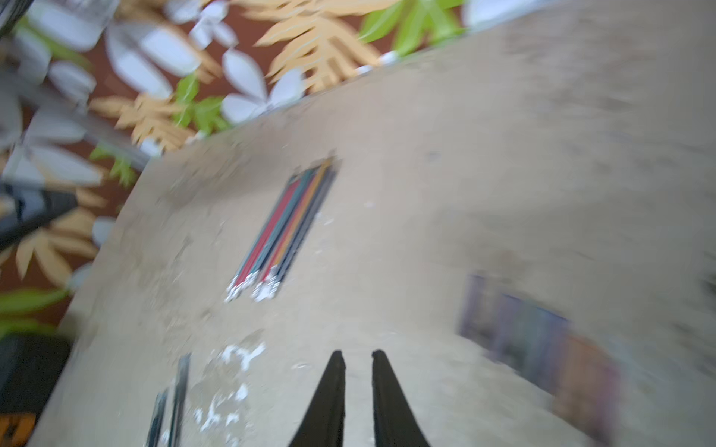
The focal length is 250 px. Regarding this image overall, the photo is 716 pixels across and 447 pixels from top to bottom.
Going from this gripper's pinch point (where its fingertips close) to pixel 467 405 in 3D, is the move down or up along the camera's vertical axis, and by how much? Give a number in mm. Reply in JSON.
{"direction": "down", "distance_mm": 71}

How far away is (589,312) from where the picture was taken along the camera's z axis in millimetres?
170

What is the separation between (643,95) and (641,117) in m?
0.02

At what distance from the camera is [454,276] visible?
0.22 m

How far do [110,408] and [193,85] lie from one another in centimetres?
52.7

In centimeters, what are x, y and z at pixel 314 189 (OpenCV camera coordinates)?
(-5.6, -4.2, 33.9)

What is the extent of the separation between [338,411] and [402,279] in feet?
0.58

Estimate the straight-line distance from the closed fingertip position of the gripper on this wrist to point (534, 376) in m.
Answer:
0.15

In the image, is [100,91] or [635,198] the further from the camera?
[100,91]

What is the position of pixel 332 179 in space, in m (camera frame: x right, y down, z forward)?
(-0.031, -0.054, 0.334)

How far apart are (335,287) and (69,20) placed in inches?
24.56

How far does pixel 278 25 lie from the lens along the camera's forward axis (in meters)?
0.40

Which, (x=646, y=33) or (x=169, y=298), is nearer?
(x=646, y=33)

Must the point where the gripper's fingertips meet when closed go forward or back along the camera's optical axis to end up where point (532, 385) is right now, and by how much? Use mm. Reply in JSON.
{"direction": "forward", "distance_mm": 73}

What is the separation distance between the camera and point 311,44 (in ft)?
1.36

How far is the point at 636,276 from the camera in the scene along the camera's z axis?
6.58 inches

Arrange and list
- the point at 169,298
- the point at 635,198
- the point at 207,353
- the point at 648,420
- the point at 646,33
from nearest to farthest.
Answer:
1. the point at 648,420
2. the point at 635,198
3. the point at 646,33
4. the point at 207,353
5. the point at 169,298

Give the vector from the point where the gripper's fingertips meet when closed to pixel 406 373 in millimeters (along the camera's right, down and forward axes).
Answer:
(40, 64, 109)

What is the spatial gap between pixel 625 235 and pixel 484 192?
9.8 cm

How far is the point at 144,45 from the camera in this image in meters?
0.45

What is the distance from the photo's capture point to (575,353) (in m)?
0.17

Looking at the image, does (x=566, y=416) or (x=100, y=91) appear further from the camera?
(x=100, y=91)

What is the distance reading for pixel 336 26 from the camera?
1.268 ft

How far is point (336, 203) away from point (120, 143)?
73.0 centimetres

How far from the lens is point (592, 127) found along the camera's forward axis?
218 mm

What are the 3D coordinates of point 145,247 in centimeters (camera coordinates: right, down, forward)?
(-41.9, 4.7, 49.7)

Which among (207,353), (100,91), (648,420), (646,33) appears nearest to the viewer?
(648,420)
